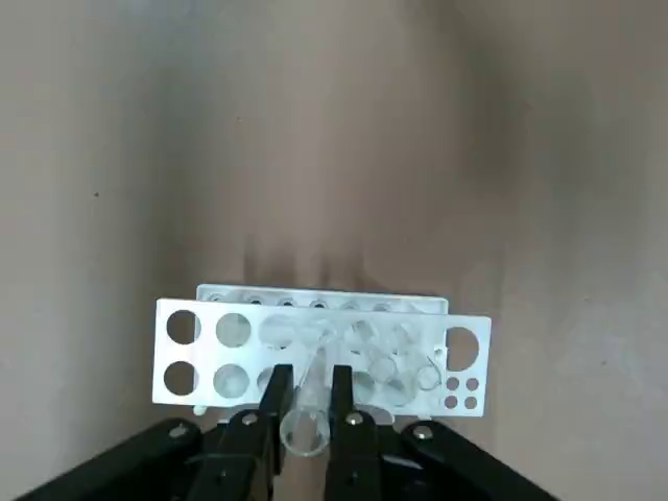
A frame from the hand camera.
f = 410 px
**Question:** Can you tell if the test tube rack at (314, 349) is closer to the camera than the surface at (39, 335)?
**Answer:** Yes

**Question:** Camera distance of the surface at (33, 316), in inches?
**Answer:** About 14 inches from the camera.

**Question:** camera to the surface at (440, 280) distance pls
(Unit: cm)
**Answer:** Approximately 37 centimeters.

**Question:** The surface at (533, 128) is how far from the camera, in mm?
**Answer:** Approximately 366 millimeters.

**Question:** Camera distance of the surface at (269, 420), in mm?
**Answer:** The camera is 118 millimeters from the surface at (269, 420).

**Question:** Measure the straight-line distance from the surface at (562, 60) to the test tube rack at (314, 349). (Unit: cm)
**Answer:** Looks like 34 centimeters.

